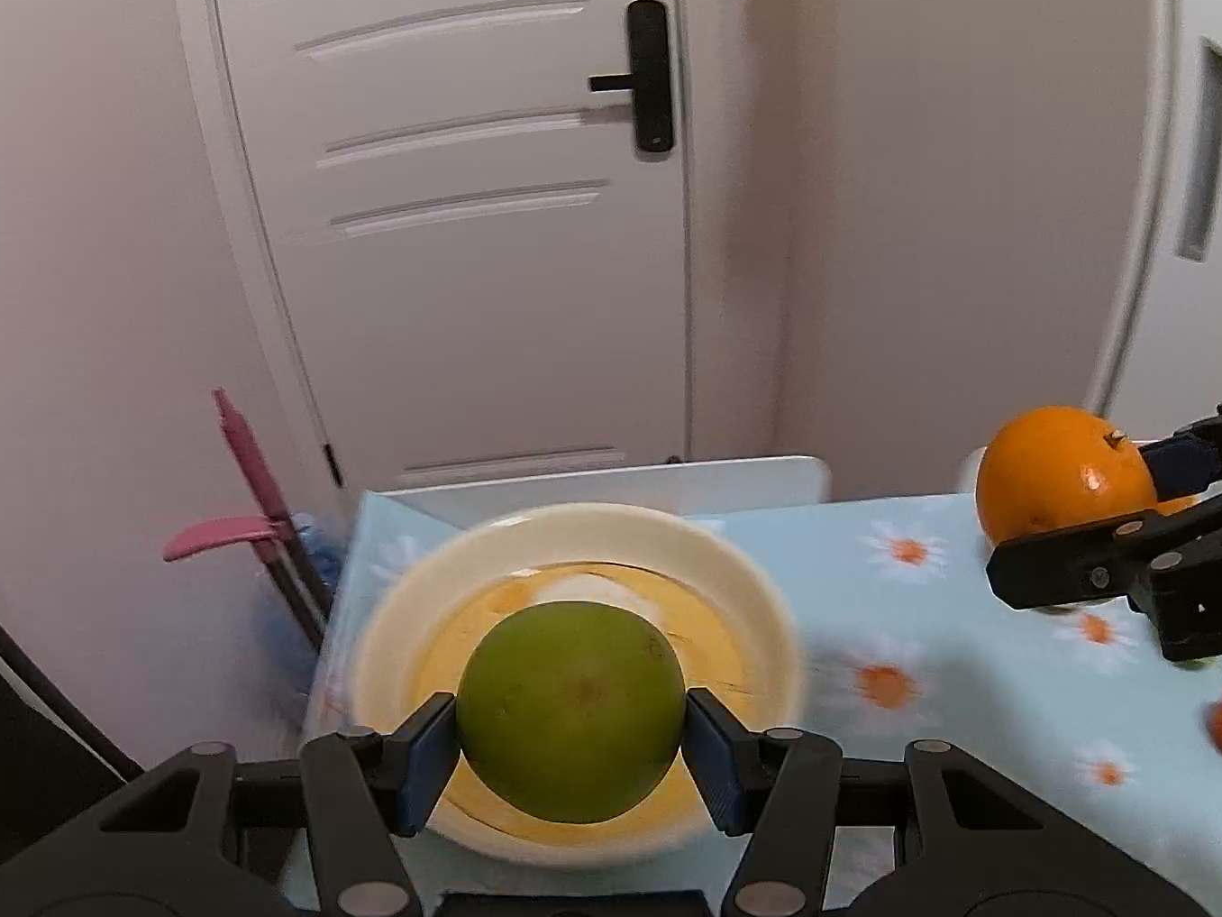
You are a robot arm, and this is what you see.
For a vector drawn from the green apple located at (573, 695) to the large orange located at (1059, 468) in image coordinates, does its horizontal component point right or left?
right
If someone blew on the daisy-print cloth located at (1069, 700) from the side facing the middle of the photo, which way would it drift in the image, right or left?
right
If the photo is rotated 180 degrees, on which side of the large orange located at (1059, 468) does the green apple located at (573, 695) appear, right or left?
right
